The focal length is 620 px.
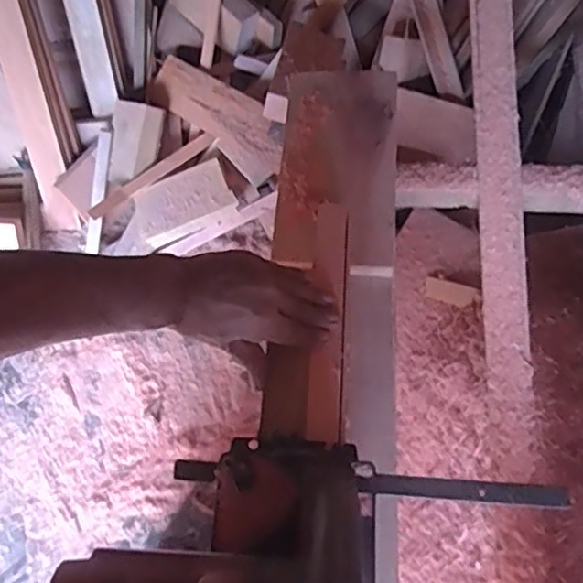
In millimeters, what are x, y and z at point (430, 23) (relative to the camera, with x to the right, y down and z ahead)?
(286, -554, 1258)

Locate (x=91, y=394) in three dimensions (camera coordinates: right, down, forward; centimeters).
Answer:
(-42.8, 21.8, 133.1)

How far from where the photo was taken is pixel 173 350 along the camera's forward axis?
4.493ft

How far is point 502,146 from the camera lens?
2.776ft

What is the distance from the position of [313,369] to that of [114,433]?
0.863 meters

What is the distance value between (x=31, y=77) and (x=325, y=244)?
97.8 cm

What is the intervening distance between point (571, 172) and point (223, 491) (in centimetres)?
64.9

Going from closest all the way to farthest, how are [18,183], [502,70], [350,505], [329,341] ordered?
1. [350,505]
2. [329,341]
3. [502,70]
4. [18,183]

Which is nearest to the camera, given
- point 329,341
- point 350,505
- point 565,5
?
point 350,505

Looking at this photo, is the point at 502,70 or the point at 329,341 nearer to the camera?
the point at 329,341

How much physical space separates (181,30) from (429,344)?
90.9 cm

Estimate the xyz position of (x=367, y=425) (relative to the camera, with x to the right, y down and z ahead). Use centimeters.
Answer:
(7.8, 13.7, 66.3)

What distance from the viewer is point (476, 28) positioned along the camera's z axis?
0.854m

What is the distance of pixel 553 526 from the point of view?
96.3cm

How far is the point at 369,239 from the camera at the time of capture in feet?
2.345

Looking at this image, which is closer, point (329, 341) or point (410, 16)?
point (329, 341)

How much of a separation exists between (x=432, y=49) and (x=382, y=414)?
88.3 cm

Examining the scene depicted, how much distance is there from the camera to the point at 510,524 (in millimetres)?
842

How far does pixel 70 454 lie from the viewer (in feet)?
4.242

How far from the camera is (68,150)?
138.0 centimetres

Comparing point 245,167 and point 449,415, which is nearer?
point 449,415

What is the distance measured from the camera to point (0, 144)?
1387mm

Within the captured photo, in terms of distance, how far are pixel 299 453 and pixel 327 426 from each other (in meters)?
0.057
